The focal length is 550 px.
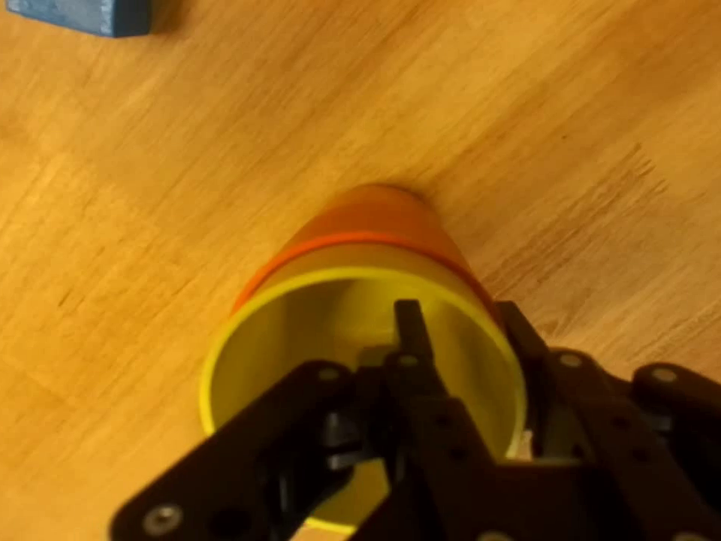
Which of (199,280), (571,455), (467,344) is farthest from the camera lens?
(199,280)

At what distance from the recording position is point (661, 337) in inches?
9.33

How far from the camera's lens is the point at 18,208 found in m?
0.229

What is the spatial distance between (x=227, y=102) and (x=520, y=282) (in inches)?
5.39

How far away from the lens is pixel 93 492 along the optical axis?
29.4 centimetres

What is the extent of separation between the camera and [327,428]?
0.115 meters

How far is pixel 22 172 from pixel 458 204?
176 millimetres

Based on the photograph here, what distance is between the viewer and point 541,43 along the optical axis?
0.192 meters

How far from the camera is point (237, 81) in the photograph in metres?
0.203

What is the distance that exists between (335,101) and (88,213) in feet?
0.372

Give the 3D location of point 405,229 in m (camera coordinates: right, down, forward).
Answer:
(0.013, -0.012, 0.161)

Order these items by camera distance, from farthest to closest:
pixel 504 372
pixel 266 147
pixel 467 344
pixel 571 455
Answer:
pixel 266 147 → pixel 467 344 → pixel 504 372 → pixel 571 455

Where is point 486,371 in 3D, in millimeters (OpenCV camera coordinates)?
(38, 30, 166)

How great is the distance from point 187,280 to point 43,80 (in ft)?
0.306

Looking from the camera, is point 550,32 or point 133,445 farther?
point 133,445

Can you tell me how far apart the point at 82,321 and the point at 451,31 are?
0.654 ft

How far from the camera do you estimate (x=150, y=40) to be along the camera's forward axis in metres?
0.198

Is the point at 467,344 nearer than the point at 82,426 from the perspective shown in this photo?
Yes

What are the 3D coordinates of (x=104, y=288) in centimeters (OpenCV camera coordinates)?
(-11.3, 0.8, 24.2)

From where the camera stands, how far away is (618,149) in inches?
8.10

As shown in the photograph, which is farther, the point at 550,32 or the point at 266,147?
the point at 266,147

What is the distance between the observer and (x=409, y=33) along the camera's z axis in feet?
0.633
